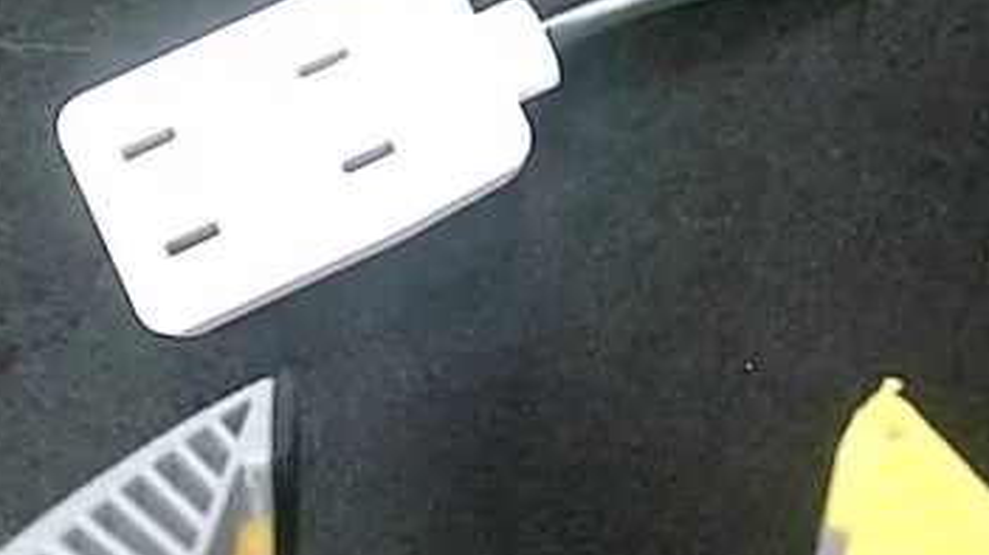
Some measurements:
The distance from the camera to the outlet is 5.6 in.
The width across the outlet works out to 1.2 in.
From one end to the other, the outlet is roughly 2.2 in.
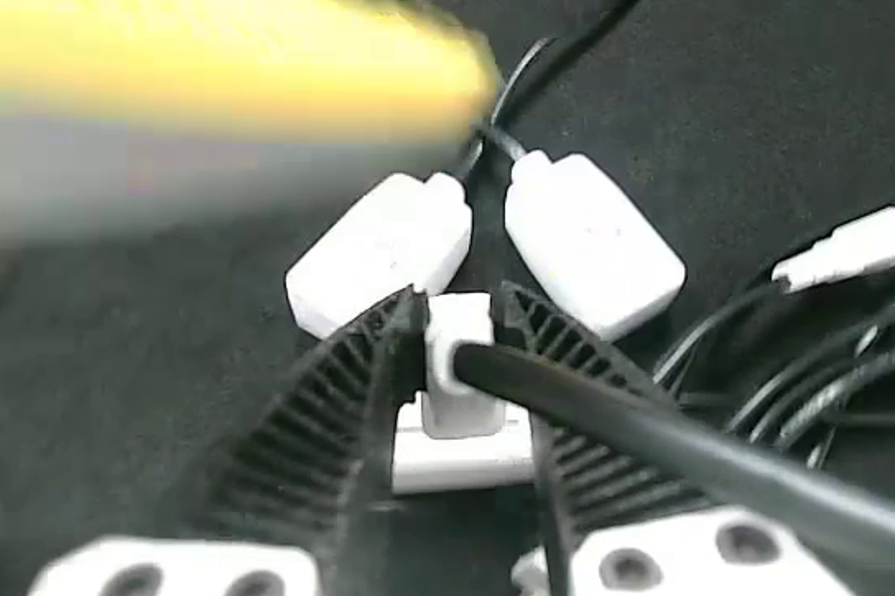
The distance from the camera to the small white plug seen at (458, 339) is 4.7 in.
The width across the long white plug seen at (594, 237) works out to 1.3 in.
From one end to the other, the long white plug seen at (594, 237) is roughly 2.3 in.
